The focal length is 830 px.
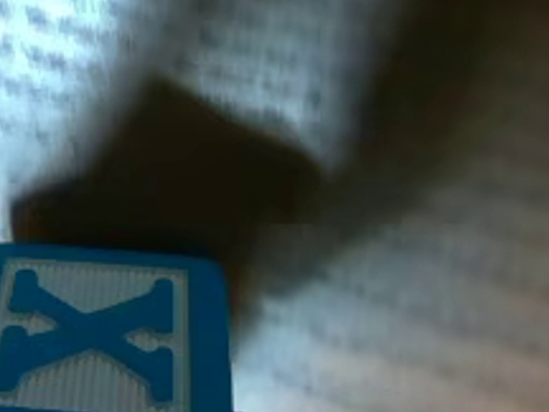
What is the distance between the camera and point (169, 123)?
0.091 metres

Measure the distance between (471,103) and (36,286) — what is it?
0.050m

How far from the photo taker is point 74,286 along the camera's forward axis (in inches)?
3.65

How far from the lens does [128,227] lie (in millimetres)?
101

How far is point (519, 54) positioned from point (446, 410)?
51mm

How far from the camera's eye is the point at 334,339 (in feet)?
0.356

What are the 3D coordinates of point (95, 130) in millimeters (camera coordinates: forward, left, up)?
(93, 20, 9)

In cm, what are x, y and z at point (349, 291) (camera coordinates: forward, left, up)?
(10.3, -0.8, -1.0)

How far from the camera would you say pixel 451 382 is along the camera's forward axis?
11.1 centimetres

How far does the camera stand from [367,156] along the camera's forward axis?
9.1 centimetres

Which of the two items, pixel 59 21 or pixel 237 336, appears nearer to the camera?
pixel 59 21

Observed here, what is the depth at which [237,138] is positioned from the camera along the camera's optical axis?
9.1 cm

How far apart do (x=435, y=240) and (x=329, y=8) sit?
1.18 inches

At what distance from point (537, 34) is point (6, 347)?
6.0 centimetres

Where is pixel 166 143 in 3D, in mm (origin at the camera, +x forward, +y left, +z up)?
(93, 12, 7)

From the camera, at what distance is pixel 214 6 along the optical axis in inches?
3.24

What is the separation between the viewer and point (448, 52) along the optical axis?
8.4 centimetres

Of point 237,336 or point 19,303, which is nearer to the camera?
point 19,303
